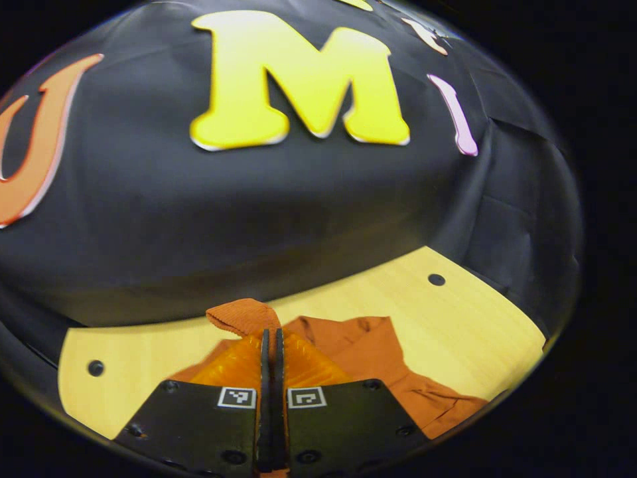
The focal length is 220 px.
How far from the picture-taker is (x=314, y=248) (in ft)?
1.156

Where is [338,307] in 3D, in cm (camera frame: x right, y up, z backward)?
(4.3, -15.2, -39.8)

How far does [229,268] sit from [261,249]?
0.201ft

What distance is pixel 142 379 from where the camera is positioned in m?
0.193

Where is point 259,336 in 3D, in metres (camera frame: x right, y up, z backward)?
(-0.036, -0.073, -0.121)

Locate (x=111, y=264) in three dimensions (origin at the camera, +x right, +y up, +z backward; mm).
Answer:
(-285, -40, -188)

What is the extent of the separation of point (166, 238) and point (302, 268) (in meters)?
0.232

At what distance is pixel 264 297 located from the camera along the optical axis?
15.00 inches

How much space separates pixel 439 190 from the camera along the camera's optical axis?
0.469m

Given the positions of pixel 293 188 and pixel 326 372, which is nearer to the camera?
pixel 326 372

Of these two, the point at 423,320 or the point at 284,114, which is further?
the point at 423,320

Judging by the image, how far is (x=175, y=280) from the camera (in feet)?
0.858

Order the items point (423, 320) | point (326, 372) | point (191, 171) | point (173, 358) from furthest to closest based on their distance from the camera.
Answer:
point (423, 320) > point (173, 358) > point (191, 171) > point (326, 372)

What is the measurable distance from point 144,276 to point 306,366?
11.21 inches

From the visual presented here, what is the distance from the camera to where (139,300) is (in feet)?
0.799

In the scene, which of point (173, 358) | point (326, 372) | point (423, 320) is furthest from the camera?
point (423, 320)

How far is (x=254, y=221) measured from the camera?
27.7 centimetres

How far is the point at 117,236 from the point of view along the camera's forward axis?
0.180 metres

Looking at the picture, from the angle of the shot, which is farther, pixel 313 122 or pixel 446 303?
pixel 446 303

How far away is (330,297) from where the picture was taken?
1.376 feet

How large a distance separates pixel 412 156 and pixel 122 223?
488mm

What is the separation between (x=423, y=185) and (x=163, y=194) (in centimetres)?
47.9
